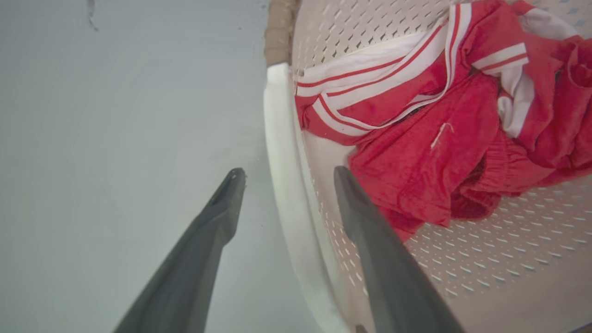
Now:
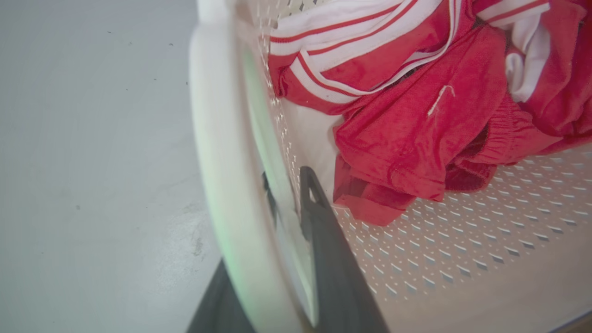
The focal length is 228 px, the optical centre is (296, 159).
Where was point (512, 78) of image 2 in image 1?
[503, 117]
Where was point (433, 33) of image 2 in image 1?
[432, 80]
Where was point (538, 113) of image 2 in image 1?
[529, 147]
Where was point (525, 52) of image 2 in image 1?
[513, 95]
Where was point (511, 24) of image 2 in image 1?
[500, 73]
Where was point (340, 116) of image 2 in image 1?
[354, 147]
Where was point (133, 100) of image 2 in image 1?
[177, 124]
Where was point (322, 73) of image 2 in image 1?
[338, 110]
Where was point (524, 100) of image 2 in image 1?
[515, 136]
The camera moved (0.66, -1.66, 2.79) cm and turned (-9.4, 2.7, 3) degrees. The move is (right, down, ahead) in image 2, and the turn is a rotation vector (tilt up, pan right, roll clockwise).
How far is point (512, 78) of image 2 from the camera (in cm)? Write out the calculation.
Same point in image 1: (503, 117)
Lens distortion: too large to triangulate
Depth by eye ≈ 17.0 cm
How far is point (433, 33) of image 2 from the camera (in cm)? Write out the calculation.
Same point in image 1: (432, 80)
Lens distortion: small
Without the rotation = (432, 80) rotated by (9.4, -2.7, -3) degrees = (422, 31)
Shift in x = 422 - 433 = -11 px
Pixels from centre = 422 - 296 = 126 px
Depth = (focal length × move right - pixels from centre × move ahead) / shift = (228 × 0.66 - 126 × 2.79) / (-11) = (150.48 - 351.54) / (-11) = -201.06 / (-11) = 18.3 cm
